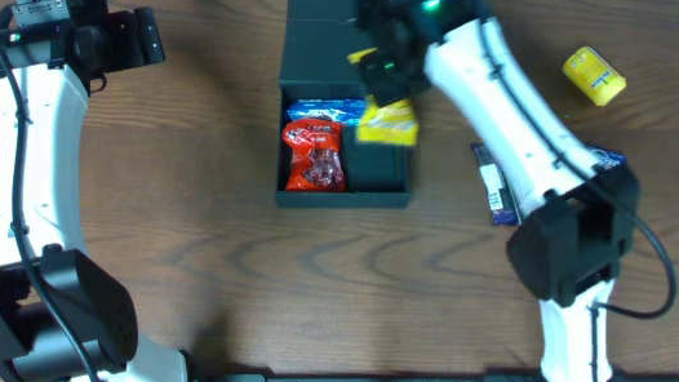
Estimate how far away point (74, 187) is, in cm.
48.6
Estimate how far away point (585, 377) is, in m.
0.64
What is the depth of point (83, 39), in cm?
54.1
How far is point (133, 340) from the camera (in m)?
0.49
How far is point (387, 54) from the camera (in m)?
0.68
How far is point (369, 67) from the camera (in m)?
0.72
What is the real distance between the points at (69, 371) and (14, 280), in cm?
8.2
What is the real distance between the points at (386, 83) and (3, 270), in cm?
45.0
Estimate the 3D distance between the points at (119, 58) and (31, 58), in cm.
19.5
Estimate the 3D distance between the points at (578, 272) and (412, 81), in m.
0.29
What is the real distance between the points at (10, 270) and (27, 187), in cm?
6.2
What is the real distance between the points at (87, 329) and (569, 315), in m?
0.42
